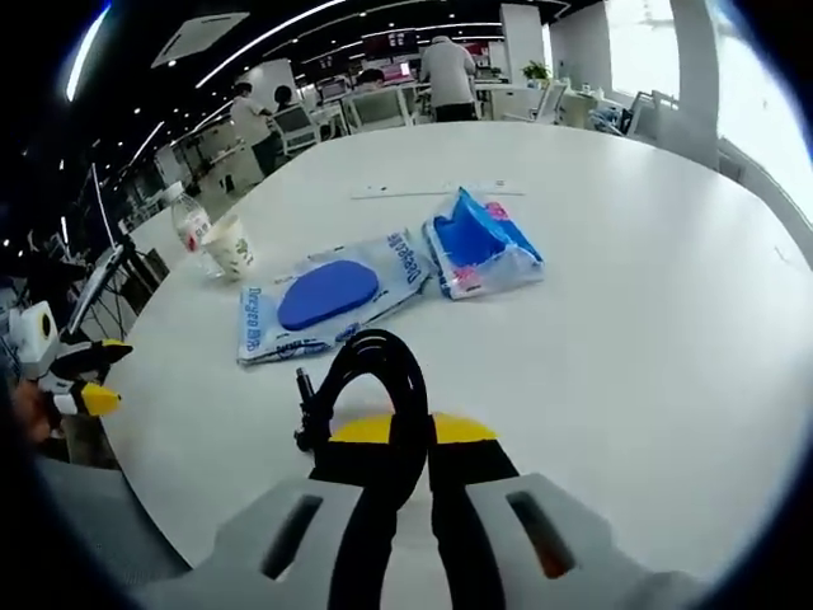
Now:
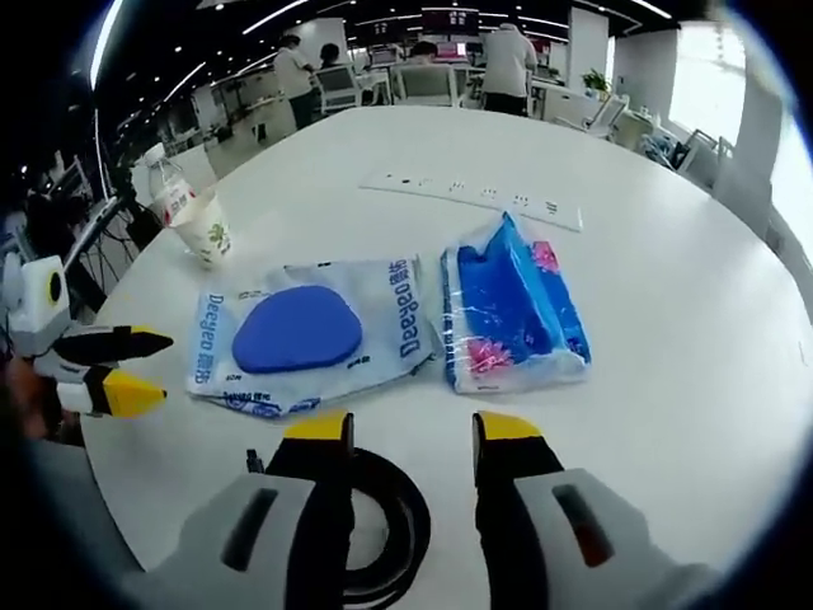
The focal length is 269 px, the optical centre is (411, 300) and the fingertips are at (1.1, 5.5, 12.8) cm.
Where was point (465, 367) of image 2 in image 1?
[454, 281]
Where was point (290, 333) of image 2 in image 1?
[325, 292]
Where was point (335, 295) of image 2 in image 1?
[353, 263]
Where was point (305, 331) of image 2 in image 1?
[336, 288]
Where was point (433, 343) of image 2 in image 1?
[429, 267]
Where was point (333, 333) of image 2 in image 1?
[357, 284]
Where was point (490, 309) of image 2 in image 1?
[464, 248]
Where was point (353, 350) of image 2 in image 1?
[375, 289]
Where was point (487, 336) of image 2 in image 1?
[465, 264]
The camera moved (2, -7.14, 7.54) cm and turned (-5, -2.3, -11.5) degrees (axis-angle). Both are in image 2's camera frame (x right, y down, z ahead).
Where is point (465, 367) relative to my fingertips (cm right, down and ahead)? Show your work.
In image 1: (454, 281)
Lens distortion: small
Without the rotation = (454, 281) rotated by (5, 2.3, 11.5) degrees = (471, 267)
Shift in y = 267 - 367 = -100 px
Pixels from centre = 267 - 300 = -33 px
Depth = (focal length × move down - pixels from centre × move ahead) / shift = (269 × (-7.14) - (-33) × 7.54) / (-100) = (-1920.66 - (-248.82)) / (-100) = -1671.84 / (-100) = 16.7 cm
Right of the camera ≈ 3.5 cm
Down from the camera ≈ 4.3 cm
From the fingertips = (right, down, depth) - fingertips = (3.5, 4.3, 16.7) - (1.1, 5.5, 12.8) = (2.4, -1.2, 3.9) cm
Is that point where the fingertips would close? no
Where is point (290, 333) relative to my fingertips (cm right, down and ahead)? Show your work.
In image 1: (325, 292)
Lens distortion: small
Without the rotation = (325, 292) rotated by (5, 2.3, 11.5) degrees = (342, 253)
Shift in y = 253 - 333 = -80 px
Pixels from centre = 253 - 300 = -47 px
Depth = (focal length × move down - pixels from centre × move ahead) / shift = (269 × (-7.14) - (-47) × 7.54) / (-80) = (-1920.66 - (-354.38)) / (-80) = -1566.28 / (-80) = 19.6 cm
Right of the camera ≈ -9.5 cm
Down from the camera ≈ 2.6 cm
From the fingertips = (right, down, depth) - fingertips = (-9.5, 2.6, 19.6) - (1.1, 5.5, 12.8) = (-10.6, -2.9, 6.8) cm
Is that point where the fingertips would close? no
